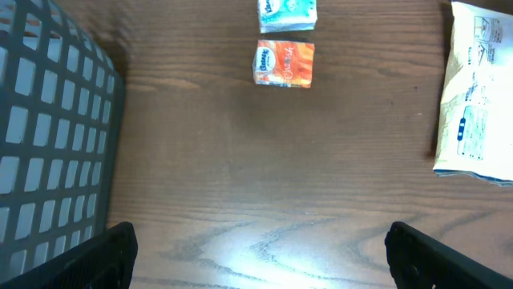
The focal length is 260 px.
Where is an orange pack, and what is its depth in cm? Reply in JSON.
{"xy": [284, 57], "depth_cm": 32.8}
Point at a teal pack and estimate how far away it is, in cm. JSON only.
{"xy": [287, 15], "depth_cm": 33.2}
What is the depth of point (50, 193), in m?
0.223
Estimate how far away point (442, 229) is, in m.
0.321
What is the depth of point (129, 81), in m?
0.363
